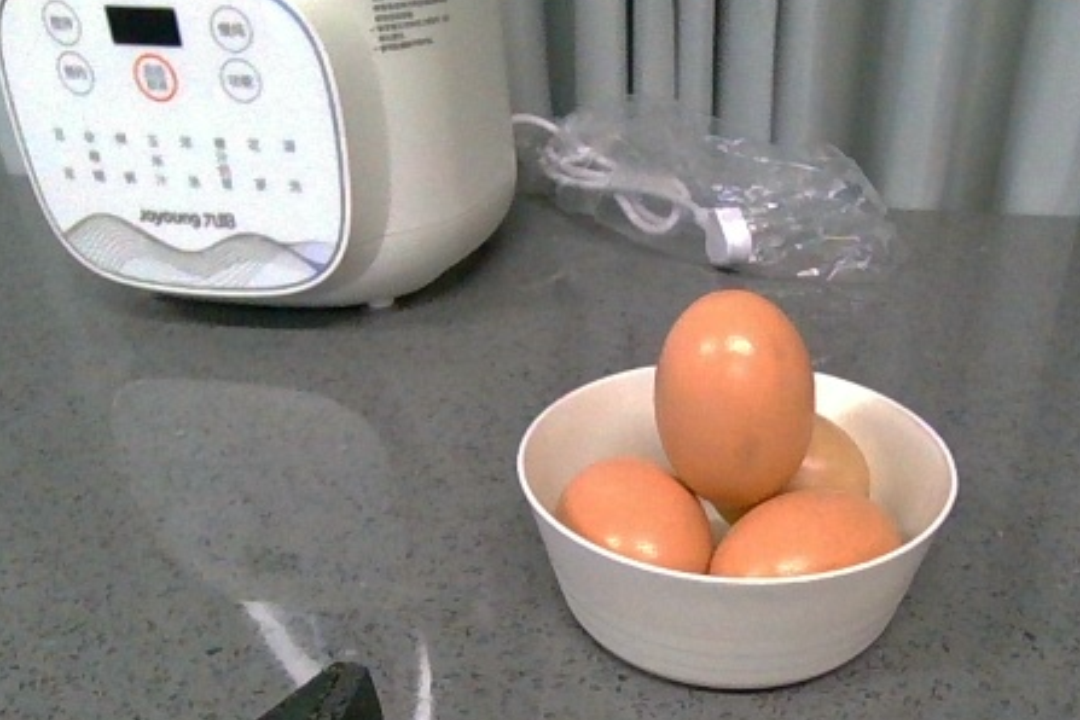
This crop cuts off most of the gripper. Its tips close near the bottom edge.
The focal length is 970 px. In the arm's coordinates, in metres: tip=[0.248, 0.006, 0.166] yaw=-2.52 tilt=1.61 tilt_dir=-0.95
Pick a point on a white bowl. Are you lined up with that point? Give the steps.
White bowl: pixel (733, 624)
Spot straight below the gripper: below the picture
Error right in the picture ≈ 0.004 m
Error up in the picture ≈ 0.108 m
Picture right, in the arm's axes = (cos(yaw), sin(yaw)) = (cos(-2.52), sin(-2.52)) = (-0.813, -0.582)
Picture up, in the arm's axes = (-sin(yaw), cos(yaw)) = (0.582, -0.813)
Move = error right * picture right + error up * picture up = 0.004 * (-0.813, -0.582) + 0.108 * (0.582, -0.813) = (0.060, -0.090) m
New position = tip + move = (0.248, 0.006) + (0.060, -0.090) = (0.308, -0.084) m
Distance to move = sqrt(0.060^2 + (-0.090)^2) = 0.108 m
Lined up (within 0.02 m)? 0.108 >= 0.02, so no
